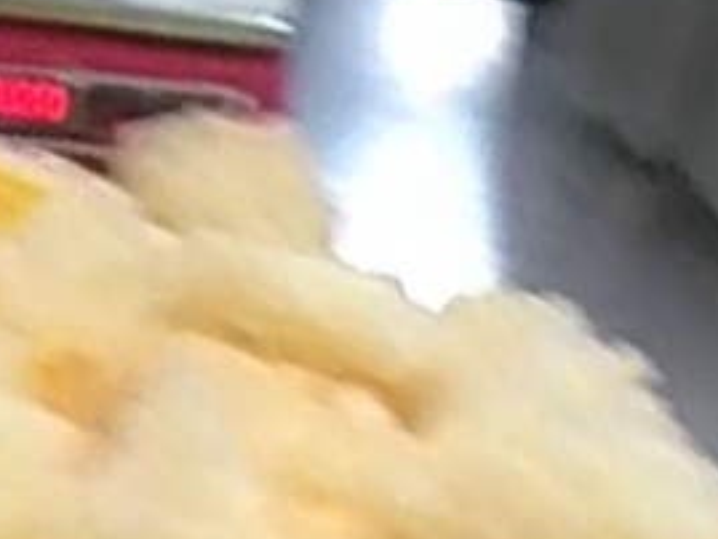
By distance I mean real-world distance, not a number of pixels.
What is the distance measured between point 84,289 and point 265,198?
0.689 ft

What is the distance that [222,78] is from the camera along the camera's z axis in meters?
1.054

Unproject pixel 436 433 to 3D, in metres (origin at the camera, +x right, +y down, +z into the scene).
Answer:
(0.027, 0.059, 0.730)

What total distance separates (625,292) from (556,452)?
1.682 ft

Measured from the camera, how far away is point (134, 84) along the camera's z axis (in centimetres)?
104.7

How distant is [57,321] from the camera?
79.2 centimetres

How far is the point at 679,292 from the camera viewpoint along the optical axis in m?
1.166

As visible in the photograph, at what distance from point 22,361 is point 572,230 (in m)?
0.562

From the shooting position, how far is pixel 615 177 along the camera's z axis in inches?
47.95

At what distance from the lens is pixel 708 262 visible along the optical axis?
45.64 inches

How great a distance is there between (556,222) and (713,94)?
134mm

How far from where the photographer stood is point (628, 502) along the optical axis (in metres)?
0.688

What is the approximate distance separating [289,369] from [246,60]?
0.319 m

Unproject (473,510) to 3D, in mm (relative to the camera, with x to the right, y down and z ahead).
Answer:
(37, 80, 680)

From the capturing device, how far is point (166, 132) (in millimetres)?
1037

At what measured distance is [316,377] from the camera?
0.777 meters

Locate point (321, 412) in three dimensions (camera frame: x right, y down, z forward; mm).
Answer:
(-14, 54, 767)
